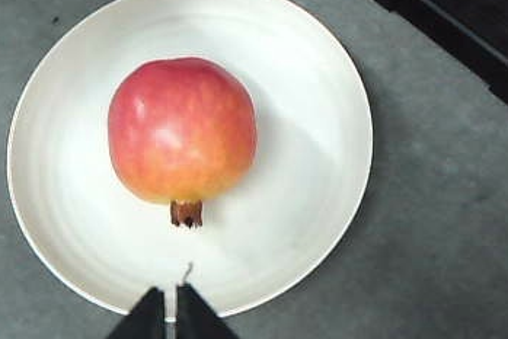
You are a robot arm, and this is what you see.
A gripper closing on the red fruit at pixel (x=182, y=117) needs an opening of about 8 centimetres.
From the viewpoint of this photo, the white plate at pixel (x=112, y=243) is 37 centimetres away.
